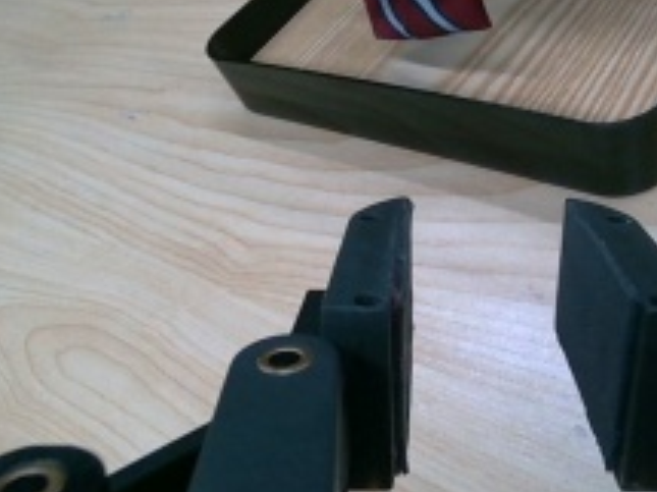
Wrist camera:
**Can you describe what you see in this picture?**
My dark gripper fingers are over a light wood-grain surface, with a dark-rimmed tray beyond them holding a dark red striped item that is only partly in view.

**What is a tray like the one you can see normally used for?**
Holding or carrying items

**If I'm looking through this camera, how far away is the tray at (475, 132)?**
It's roughly 0.206 metres from the lens.

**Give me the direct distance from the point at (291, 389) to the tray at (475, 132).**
Around 0.155 metres, point to point.

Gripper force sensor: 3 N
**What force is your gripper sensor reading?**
The gripper force sensor reads 3 N.

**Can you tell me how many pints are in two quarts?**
There are four pints in two quarts.

